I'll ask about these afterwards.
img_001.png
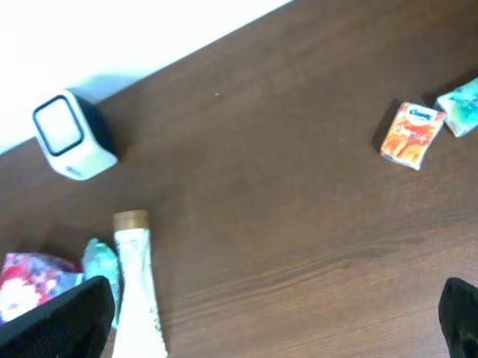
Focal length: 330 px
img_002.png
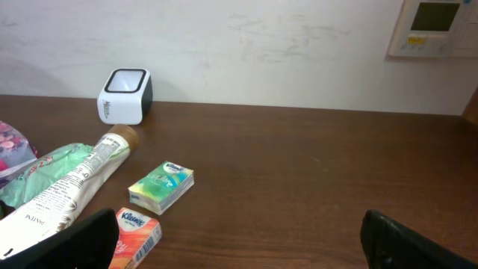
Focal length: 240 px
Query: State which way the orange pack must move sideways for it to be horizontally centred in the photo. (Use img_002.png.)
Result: Right
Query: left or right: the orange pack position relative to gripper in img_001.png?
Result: Right
